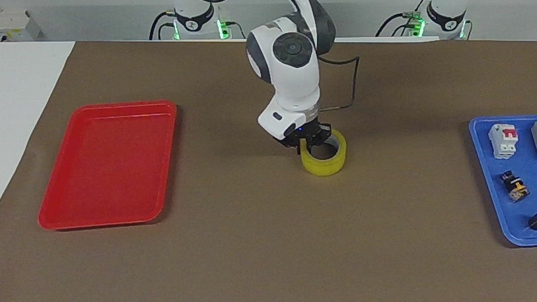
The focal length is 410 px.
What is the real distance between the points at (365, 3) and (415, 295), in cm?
142.5
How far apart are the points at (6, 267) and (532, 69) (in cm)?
140.0
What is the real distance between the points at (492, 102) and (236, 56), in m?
0.744
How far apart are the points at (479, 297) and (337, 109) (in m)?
0.551
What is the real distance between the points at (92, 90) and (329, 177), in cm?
69.9
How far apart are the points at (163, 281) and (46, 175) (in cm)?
39.1
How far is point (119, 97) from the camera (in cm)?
110.2
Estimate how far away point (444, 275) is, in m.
0.847
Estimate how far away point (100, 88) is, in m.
1.120
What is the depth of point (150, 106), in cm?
105.9
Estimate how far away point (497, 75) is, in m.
1.172
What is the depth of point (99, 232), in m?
0.881
